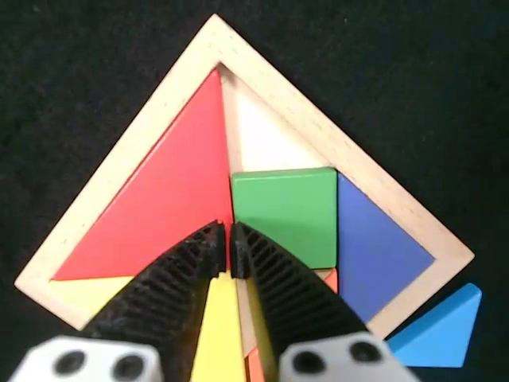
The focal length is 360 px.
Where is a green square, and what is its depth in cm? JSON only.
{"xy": [282, 216], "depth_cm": 12.9}
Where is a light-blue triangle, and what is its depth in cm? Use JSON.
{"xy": [441, 329], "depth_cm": 13.9}
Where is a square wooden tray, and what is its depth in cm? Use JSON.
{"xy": [314, 118], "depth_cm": 12.5}
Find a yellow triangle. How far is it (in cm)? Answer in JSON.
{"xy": [83, 294], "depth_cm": 13.9}
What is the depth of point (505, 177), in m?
0.13
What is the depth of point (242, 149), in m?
0.13
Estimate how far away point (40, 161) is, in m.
0.13
